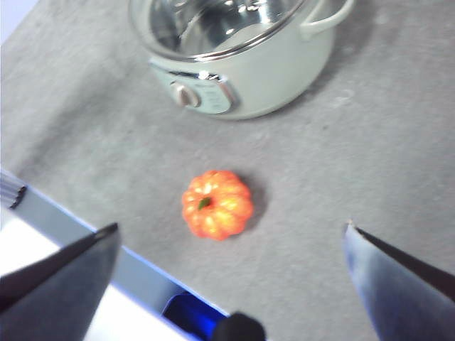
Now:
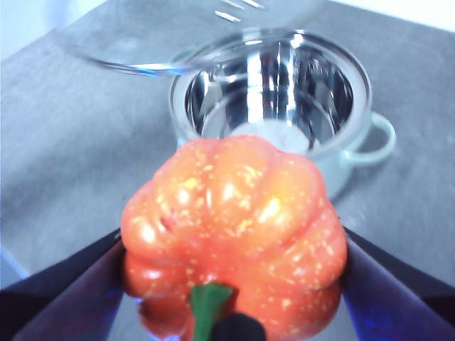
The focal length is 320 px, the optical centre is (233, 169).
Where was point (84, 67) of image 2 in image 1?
[72, 27]
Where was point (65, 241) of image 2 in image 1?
[89, 177]
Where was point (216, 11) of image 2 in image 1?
out of view
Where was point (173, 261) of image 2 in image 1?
moved
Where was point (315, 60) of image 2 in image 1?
out of view
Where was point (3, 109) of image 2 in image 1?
[16, 84]
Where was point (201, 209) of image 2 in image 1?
moved
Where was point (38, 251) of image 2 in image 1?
[71, 190]
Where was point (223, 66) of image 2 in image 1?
out of view
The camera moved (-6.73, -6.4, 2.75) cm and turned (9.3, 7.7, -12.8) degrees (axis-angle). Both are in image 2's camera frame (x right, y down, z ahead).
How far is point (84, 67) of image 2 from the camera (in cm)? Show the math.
Same point in image 1: (72, 27)
Lens distortion: small
With the camera's turn undone = (72, 27) rotated by (-9.3, -7.7, 12.8) degrees = (59, 41)
Parallax in y = 41 − 67 = -26 px
Pixels from centre = 41 − 169 = -128 px
Depth = (focal length × move down − pixels from centre × move ahead) / parallax = (320 × (-6.4) − (-128) × 2.75) / (-26) = (-2048 − (-352)) / (-26) = -1696 / (-26) = 65.2 cm
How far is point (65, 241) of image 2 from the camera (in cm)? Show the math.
Same point in image 1: (89, 177)
Lens distortion: small
With the camera's turn undone = (89, 177) rotated by (-9.3, -7.7, 12.8) degrees = (28, 192)
Parallax in y = 192 − 241 = -49 px
Pixels from centre = 192 − 169 = 23 px
Depth = (focal length × move down − pixels from centre × move ahead) / parallax = (320 × (-6.4) − 23 × 2.75) / (-49) = (-2048 − 63.25) / (-49) = -2111.25 / (-49) = 43.1 cm
